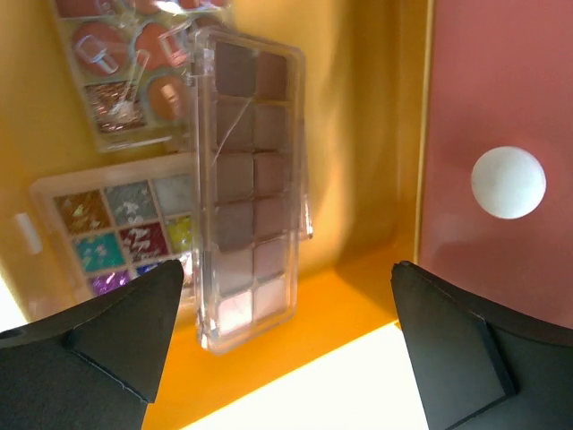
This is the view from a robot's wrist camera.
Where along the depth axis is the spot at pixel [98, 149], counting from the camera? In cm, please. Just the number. 14.7
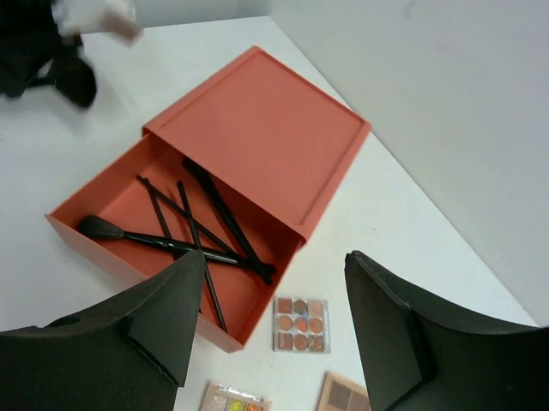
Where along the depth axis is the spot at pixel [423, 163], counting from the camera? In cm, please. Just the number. 60.3
